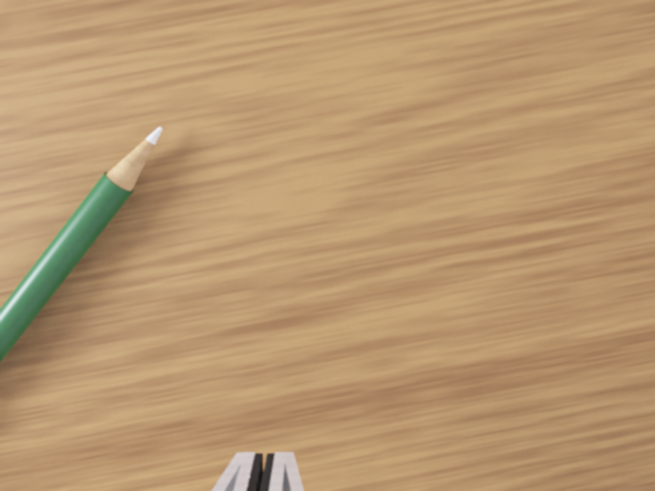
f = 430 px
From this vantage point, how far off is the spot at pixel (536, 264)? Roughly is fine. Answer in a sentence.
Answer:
It's roughly 11 cm from the lens.
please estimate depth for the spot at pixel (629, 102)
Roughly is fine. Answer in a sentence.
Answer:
That's 10 cm.
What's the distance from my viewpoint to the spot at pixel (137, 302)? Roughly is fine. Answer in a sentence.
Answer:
The camera is 10 cm from the spot at pixel (137, 302).
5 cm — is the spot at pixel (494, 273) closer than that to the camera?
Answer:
no
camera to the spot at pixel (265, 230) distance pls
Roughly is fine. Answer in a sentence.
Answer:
It's 10 cm away.
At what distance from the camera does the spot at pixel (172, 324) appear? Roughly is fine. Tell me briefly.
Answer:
10 cm.
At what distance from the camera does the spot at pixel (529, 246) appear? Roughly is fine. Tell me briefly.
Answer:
11 cm, roughly.
